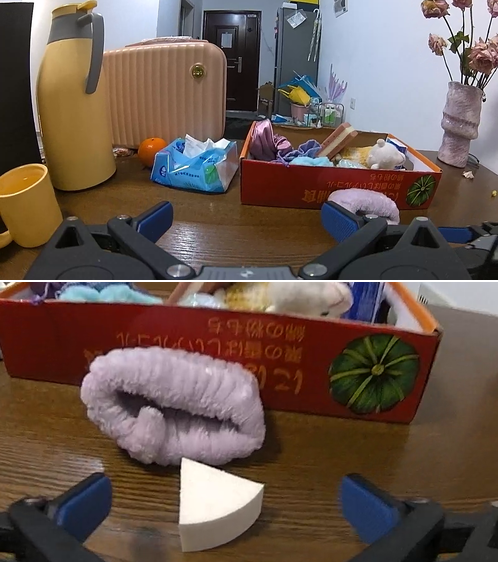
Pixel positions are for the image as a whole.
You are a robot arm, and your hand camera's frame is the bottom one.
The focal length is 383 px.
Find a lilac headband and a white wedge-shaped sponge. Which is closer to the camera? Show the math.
Lilac headband: at (176, 410), depth ≈ 20.8 cm
White wedge-shaped sponge: at (215, 505), depth ≈ 15.7 cm
Compare the depths: 15.7 < 20.8
Closer to the camera: white wedge-shaped sponge
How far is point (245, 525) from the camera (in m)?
0.17
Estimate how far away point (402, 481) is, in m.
0.20
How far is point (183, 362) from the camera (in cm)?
20.8
